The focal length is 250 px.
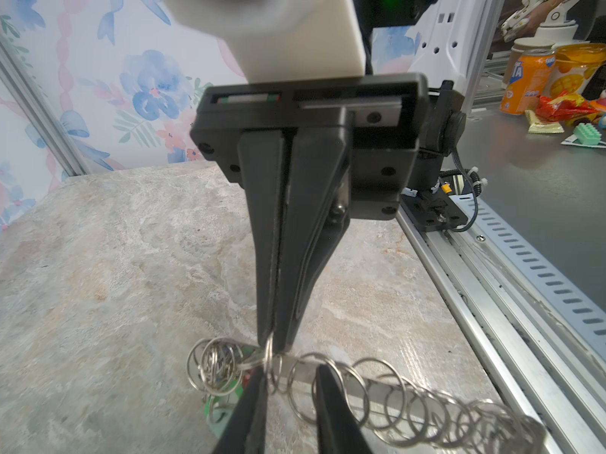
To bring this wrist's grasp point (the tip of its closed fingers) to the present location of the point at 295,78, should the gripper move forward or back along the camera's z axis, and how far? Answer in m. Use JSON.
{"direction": "forward", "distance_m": 0.018}

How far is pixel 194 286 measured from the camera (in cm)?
32.4

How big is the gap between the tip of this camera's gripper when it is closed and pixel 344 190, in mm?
79

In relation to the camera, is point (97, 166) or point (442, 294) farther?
point (97, 166)

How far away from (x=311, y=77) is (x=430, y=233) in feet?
1.05

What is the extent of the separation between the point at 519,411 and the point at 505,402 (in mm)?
12

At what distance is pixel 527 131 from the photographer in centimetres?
55.8

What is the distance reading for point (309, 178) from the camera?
9.7 cm

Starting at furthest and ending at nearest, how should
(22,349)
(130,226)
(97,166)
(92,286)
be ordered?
(97,166)
(130,226)
(92,286)
(22,349)

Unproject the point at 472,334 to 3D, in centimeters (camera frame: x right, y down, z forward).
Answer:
(16.8, 10.0, 25.9)

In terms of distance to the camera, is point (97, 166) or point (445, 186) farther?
point (97, 166)

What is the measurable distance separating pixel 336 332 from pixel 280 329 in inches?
7.42

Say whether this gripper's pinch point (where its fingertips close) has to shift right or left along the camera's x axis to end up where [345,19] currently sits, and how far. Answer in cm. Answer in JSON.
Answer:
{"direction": "right", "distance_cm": 1.8}

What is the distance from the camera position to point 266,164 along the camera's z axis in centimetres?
10.2

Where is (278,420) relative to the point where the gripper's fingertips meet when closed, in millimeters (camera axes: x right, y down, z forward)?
(-16, 99, 117)

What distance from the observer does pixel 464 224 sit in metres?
0.36

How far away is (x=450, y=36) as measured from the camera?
1.011ft

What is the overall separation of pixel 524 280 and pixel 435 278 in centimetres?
9.1

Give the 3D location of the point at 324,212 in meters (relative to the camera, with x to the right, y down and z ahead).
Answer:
(0.008, -0.005, 0.097)

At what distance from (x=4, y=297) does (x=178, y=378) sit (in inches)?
12.35

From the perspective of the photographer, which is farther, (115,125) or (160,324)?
(115,125)

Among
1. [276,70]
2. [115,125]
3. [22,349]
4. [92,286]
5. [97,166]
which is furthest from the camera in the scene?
[97,166]

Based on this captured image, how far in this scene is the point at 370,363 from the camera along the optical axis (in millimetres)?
240

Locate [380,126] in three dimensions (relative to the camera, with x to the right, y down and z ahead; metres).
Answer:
(0.033, -0.041, 0.114)

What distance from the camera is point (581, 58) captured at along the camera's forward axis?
54.6 centimetres

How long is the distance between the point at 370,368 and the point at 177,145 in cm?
66.4

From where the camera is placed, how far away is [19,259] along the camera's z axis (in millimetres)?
391
